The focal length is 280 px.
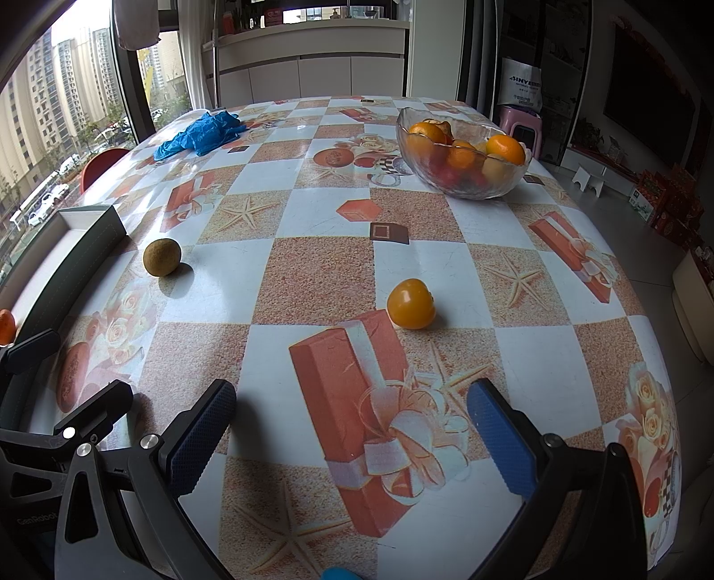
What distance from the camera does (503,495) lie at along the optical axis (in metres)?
0.081

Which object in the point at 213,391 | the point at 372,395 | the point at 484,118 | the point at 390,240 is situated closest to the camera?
the point at 213,391

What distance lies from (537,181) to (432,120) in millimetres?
135

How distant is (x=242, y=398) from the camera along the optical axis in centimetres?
11.1

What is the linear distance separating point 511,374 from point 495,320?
0.032 m

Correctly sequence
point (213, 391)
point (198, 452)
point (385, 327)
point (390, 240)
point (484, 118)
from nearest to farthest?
point (198, 452) < point (213, 391) < point (385, 327) < point (390, 240) < point (484, 118)

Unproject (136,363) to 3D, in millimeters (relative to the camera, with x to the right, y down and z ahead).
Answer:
(-121, 33, 119)

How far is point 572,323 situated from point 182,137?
51.4 centimetres

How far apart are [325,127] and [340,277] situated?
0.940 feet

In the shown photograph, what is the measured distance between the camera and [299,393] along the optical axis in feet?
0.370

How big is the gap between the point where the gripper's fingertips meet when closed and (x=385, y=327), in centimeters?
3.1

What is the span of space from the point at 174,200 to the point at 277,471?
0.850 feet

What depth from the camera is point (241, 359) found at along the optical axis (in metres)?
0.122

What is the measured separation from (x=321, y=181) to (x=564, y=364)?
226 millimetres

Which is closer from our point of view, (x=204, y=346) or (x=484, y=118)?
(x=204, y=346)

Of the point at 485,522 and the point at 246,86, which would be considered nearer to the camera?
the point at 485,522

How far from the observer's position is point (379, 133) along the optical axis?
30.3 cm

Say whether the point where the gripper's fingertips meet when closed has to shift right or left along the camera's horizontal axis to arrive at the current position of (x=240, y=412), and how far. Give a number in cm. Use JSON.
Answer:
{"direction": "left", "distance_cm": 4.9}

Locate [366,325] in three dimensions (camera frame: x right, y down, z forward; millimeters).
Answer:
(8, 10, 134)

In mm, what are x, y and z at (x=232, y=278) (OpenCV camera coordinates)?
(-70, -16, 153)

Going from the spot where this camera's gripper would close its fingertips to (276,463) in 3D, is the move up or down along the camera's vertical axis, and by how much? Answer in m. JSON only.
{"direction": "down", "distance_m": 0.027}

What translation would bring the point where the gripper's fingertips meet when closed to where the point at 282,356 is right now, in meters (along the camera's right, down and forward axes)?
(-0.033, -0.013, -0.006)

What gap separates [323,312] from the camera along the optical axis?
0.452ft

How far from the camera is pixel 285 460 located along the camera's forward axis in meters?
0.095

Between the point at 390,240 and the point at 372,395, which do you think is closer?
the point at 372,395

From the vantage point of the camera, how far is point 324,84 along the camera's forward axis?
3.761ft

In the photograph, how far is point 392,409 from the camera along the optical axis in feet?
0.358
